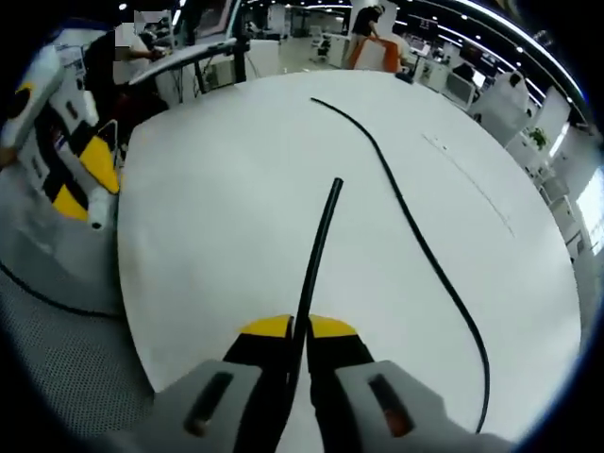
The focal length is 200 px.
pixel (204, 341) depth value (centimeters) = 14.0
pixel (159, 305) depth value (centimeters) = 15.1
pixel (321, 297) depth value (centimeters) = 16.9
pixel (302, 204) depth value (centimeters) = 22.3
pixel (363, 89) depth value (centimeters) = 46.7
